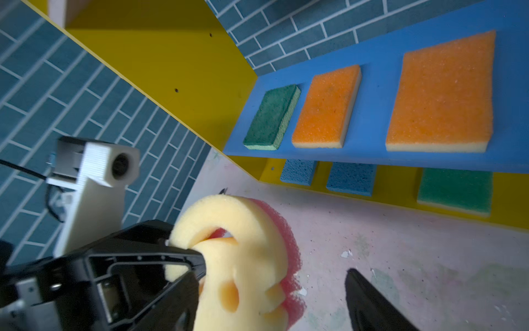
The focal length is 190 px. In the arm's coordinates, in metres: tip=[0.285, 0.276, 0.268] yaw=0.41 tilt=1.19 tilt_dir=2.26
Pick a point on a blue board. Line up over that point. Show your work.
Blue board: at (463, 25)
Spot straight below the gripper: (273, 281)
Gap right in the picture ≈ 0.206 m
Gap up in the picture ≈ 0.242 m
Picture right, in the arm's axes = (cos(yaw), sin(yaw)) = (cos(0.41), sin(0.41)) = (0.917, 0.399)
Picture up, in the arm's axes = (-sin(yaw), cos(yaw)) = (-0.399, 0.917)
Move = gap right × picture right + gap up × picture up = 0.206 × (0.917, 0.399) + 0.242 × (-0.399, 0.917) = (0.092, 0.304) m
New position = tip + move = (0.285, 0.276) + (0.092, 0.304) = (0.377, 0.580) m
Distance to move = √(0.092² + 0.304²) = 0.318 m
Already lined up (within 0.02 m)? 0.318 ≥ 0.02, so no
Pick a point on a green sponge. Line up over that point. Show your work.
Green sponge: at (270, 121)
Spot straight below the gripper: (273, 281)
Gap right in the picture ≈ -0.050 m
Gap up in the picture ≈ 0.239 m
Picture right, in the arm's axes = (cos(yaw), sin(yaw)) = (cos(0.41), sin(0.41)) = (0.917, 0.399)
Picture up, in the arm's axes = (-sin(yaw), cos(yaw)) = (-0.399, 0.917)
Move = gap right × picture right + gap up × picture up = -0.050 × (0.917, 0.399) + 0.239 × (-0.399, 0.917) = (-0.141, 0.199) m
New position = tip + move = (0.285, 0.276) + (-0.141, 0.199) = (0.144, 0.475) m
Distance to move = √((-0.141)² + 0.199²) = 0.244 m
Already lined up (within 0.02 m)? 0.244 ≥ 0.02, so no
